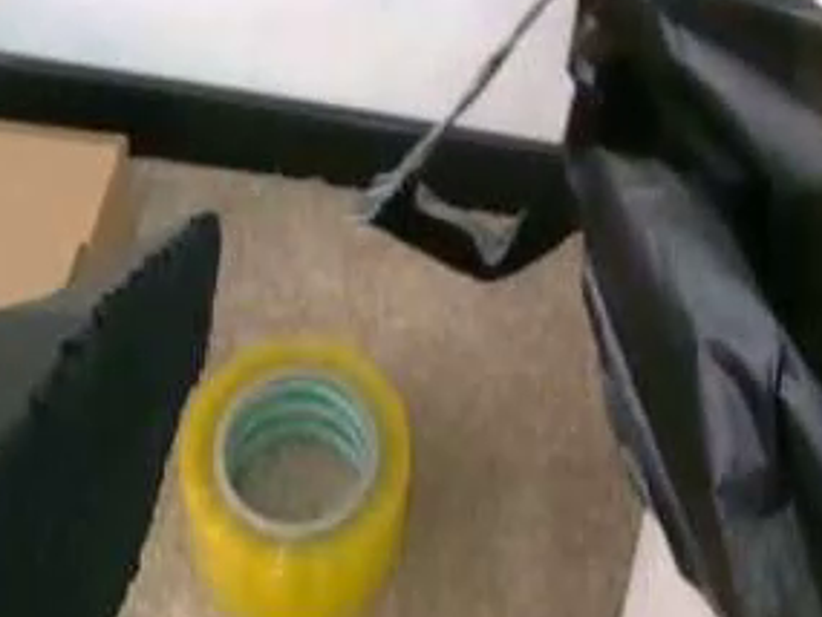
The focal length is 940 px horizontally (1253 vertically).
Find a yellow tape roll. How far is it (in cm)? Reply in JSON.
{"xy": [286, 575], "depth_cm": 46.1}
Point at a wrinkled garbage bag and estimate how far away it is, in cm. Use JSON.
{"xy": [785, 272], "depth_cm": 26.4}
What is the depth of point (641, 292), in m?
0.27
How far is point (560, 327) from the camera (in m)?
0.59
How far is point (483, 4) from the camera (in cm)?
54.9
